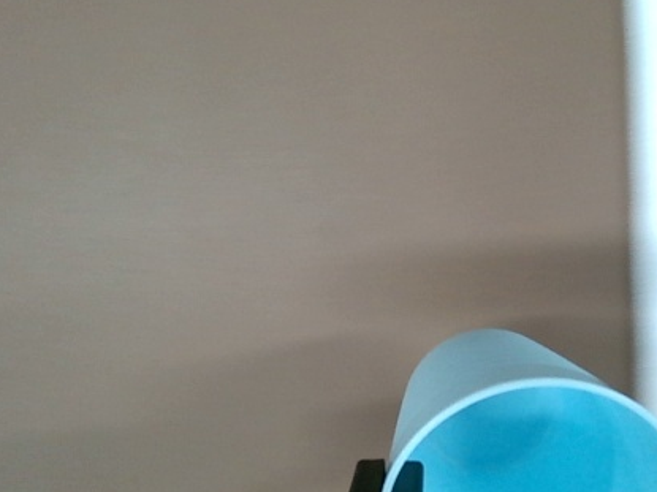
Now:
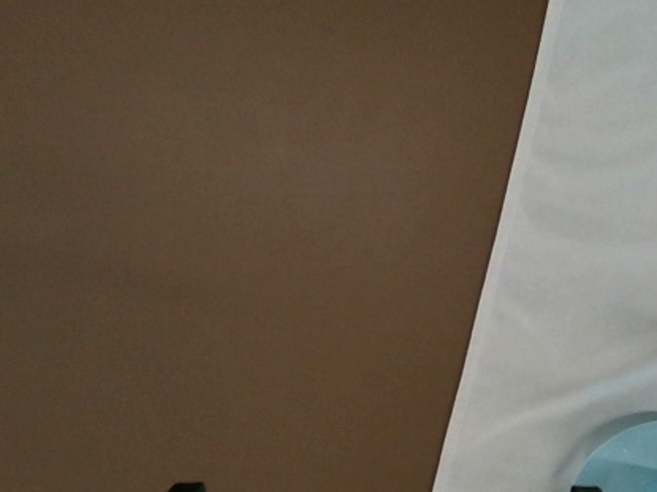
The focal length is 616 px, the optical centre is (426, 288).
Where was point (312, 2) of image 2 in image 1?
out of view
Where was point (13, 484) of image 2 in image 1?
out of view
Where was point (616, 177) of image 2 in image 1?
out of view
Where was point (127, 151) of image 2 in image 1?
out of view
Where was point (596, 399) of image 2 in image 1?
out of view
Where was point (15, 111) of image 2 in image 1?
out of view
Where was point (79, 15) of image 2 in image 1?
out of view
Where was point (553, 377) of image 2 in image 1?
out of view
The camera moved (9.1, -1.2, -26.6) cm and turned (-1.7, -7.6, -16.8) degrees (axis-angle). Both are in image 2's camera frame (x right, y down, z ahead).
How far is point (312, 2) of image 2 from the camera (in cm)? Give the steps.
Same point in image 1: out of view, so can't triangulate
Depth by eye ≈ 52.5 cm
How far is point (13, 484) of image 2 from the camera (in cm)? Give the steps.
Same point in image 1: out of view, so can't triangulate
Depth by eye ≈ 59.9 cm
